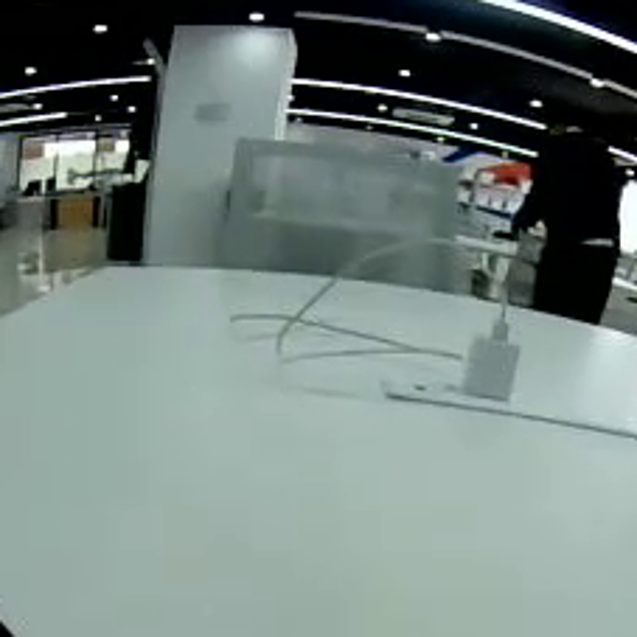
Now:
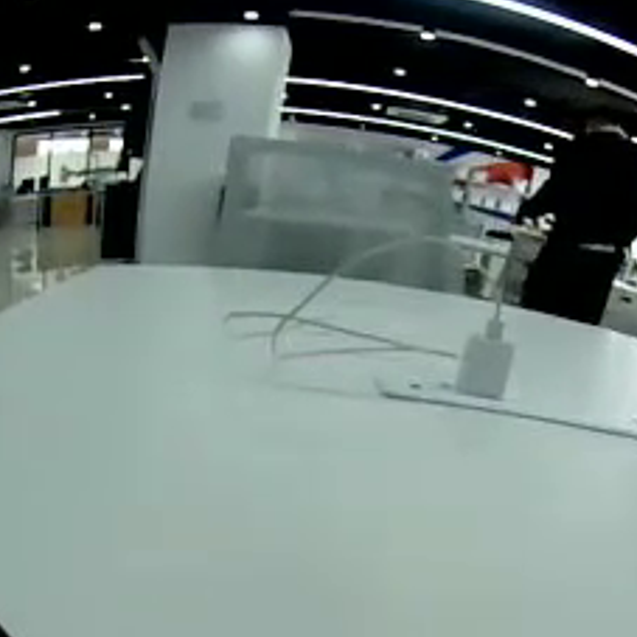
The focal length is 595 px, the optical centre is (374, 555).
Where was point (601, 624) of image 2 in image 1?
[604, 625]
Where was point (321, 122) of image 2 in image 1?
[327, 123]
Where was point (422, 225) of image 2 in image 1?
[428, 227]
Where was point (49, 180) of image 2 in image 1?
[55, 183]
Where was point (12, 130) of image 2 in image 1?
[18, 132]
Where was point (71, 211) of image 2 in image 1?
[78, 213]
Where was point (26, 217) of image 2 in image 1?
[32, 219]
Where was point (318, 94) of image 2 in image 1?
[324, 95]
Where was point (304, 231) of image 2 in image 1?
[309, 233]
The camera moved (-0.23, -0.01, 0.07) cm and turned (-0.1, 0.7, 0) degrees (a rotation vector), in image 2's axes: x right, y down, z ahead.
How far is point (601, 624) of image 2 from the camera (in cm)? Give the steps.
Match in image 1: (604, 625)
Lens distortion: too large to triangulate
Depth ≈ 26.4 cm
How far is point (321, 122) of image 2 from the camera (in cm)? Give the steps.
Match in image 1: (327, 123)
Lens distortion: too large to triangulate
Depth ≈ 508.8 cm
